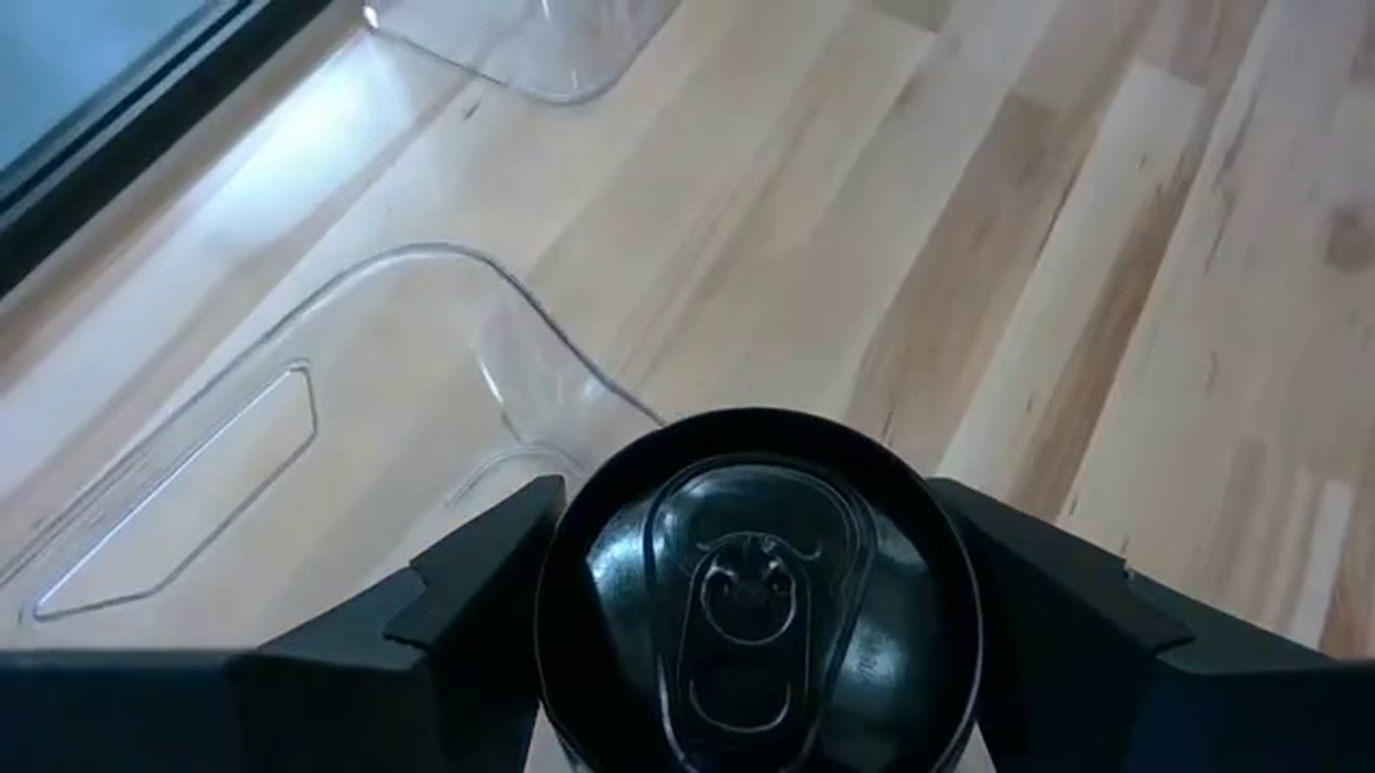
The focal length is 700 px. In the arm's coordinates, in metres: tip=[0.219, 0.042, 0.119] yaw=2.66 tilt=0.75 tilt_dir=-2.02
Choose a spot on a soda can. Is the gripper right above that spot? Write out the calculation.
Soda can: at (753, 591)
Spot straight below the gripper: (756, 513)
Gap right in the picture ≈ -0.002 m
Gap up in the picture ≈ -0.014 m
Picture right, in the arm's axes = (cos(yaw), sin(yaw)) = (cos(2.66), sin(2.66)) = (-0.886, 0.463)
Picture up, in the arm's axes = (-sin(yaw), cos(yaw)) = (-0.463, -0.886)
Move = gap right × picture right + gap up × picture up = -0.002 × (-0.886, 0.463) + (-0.014) × (-0.463, -0.886) = (0.008, 0.011) m
Goal = tip + move = (0.219, 0.042) + (0.008, 0.011) = (0.227, 0.053) m
Length of the move = √(0.008² + 0.011²) = 0.014 m
Lined up (within 0.02 m)? 0.014 < 0.02, so yes
